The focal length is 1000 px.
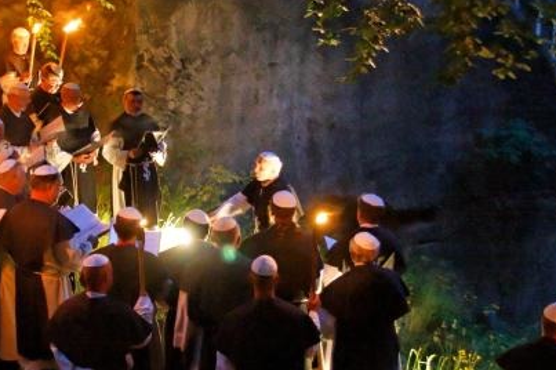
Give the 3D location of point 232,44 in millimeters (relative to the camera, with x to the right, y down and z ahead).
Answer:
(-601, -1830, 13131)

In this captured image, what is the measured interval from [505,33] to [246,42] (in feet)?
18.5

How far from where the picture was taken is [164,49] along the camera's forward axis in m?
12.4

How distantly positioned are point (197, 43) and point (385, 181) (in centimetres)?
409

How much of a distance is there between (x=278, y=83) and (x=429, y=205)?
379cm

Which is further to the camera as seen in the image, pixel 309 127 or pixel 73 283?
pixel 309 127

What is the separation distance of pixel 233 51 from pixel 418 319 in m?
4.50

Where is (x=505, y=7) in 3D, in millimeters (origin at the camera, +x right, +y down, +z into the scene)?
(1842, -1437, 8351)

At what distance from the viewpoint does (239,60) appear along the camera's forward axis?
521 inches

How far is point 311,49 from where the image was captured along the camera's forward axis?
45.8 feet

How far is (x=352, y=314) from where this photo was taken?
685cm

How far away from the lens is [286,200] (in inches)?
287

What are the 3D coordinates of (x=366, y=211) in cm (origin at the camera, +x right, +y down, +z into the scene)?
(65, 20, 747)

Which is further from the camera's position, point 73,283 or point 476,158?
point 476,158

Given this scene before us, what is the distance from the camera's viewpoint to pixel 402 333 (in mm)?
10169

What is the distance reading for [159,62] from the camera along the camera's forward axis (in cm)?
1241

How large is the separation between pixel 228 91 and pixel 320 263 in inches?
230

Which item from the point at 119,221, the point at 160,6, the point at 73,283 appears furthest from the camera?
the point at 160,6

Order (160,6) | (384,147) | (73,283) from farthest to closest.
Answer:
(384,147) → (160,6) → (73,283)

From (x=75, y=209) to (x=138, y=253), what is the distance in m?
1.18

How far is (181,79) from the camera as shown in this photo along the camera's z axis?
12.6 m

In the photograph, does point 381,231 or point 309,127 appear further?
point 309,127

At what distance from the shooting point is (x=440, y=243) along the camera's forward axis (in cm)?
1630
